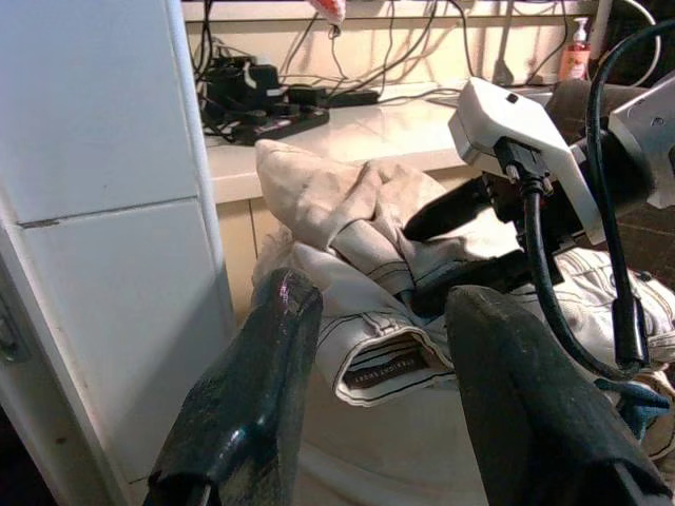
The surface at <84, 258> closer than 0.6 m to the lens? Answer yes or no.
yes
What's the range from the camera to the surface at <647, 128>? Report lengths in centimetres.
Roughly 20.6 cm.
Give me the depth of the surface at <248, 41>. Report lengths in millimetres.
Somewhere near 863 mm.
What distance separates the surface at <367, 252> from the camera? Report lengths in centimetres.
I'd estimate 27.7 cm.
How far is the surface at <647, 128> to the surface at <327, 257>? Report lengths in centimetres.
I'd say 18.5 cm.
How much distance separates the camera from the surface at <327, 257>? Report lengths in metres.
Looks like 0.282 m.
